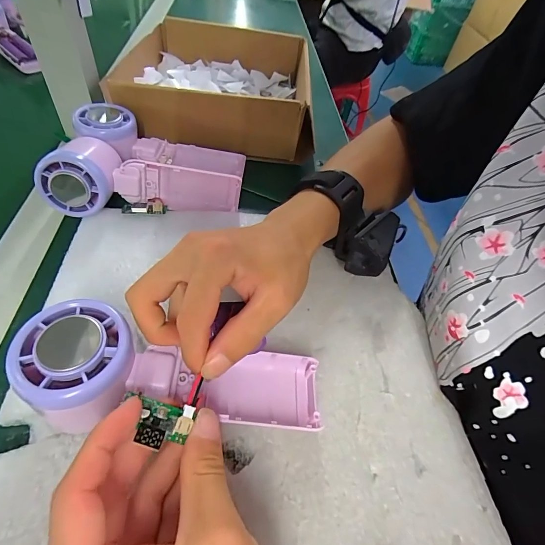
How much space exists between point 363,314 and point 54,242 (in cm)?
26.0

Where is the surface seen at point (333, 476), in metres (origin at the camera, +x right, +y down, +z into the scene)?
(0.034, 0.114, 0.205)

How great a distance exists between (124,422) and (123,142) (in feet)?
0.837

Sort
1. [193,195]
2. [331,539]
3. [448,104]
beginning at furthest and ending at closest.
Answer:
[193,195] → [448,104] → [331,539]

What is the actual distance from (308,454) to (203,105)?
0.312m

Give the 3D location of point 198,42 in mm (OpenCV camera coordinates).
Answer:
(-107, -333, 458)

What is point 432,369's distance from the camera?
0.249 m

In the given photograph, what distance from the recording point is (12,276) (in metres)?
0.257

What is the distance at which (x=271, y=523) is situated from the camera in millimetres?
189

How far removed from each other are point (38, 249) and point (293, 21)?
3.168 feet

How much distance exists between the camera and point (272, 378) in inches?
8.69

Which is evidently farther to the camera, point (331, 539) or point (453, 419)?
point (453, 419)

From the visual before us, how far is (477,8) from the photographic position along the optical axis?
6.787 ft

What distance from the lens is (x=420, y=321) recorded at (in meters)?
0.271

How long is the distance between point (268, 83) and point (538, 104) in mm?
367

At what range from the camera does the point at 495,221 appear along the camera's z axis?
0.208 metres

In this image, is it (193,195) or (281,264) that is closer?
(281,264)

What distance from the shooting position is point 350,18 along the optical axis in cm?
107.9

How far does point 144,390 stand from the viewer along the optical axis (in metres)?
0.188

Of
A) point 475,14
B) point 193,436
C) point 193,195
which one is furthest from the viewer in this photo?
point 475,14

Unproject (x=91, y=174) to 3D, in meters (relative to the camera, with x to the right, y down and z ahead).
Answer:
(-0.148, -0.080, 0.264)

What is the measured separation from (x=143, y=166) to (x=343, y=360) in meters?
0.225
